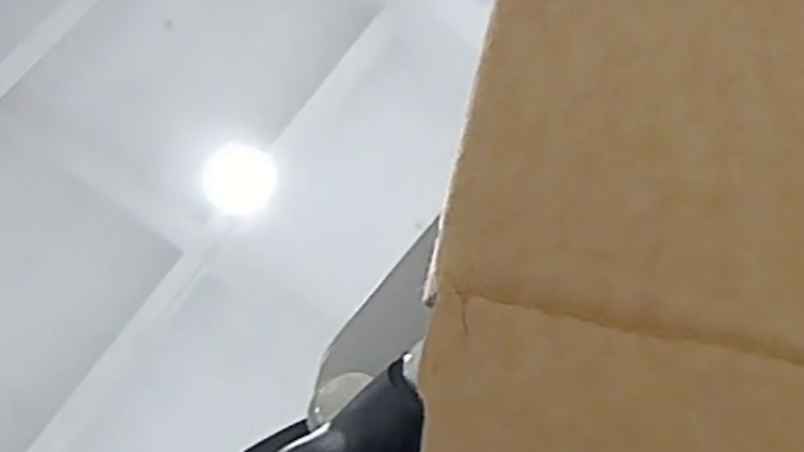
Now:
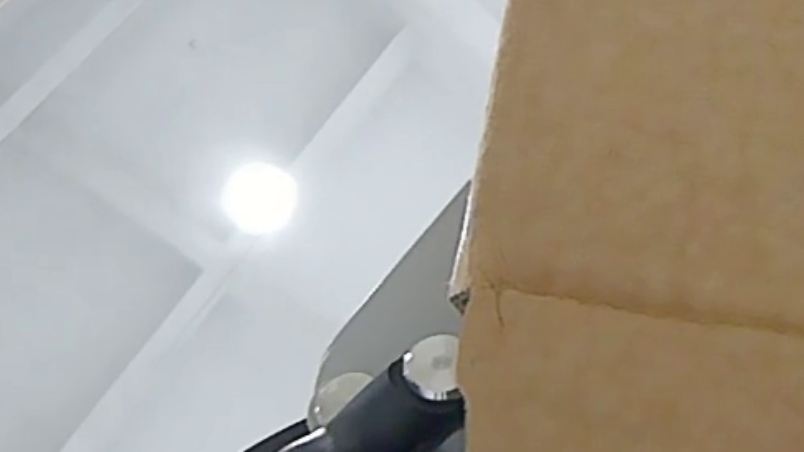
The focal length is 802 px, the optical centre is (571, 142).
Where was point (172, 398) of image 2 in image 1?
[154, 380]
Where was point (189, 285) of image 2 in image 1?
[169, 267]
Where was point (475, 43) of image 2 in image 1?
[457, 24]
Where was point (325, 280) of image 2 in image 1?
[306, 262]
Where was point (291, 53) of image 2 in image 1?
[271, 34]
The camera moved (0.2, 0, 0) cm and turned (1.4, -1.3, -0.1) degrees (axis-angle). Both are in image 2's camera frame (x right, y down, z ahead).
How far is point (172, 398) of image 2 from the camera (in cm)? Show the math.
Same point in image 1: (154, 380)
Lens distortion: small
With the camera's turn undone = (154, 380) rotated by (-1.4, 1.3, 0.1) degrees = (173, 398)
Parallax in x = 173 - 172 = 1 px, too small to triangulate
Estimated depth ≈ 338.7 cm
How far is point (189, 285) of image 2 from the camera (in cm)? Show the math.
Same point in image 1: (169, 267)
Lens distortion: small
With the camera's turn undone = (169, 267) rotated by (-1.4, 1.3, 0.1) degrees = (190, 285)
Parallax in x = 190 - 189 = 1 px, too small to triangulate
Estimated depth ≈ 345.6 cm
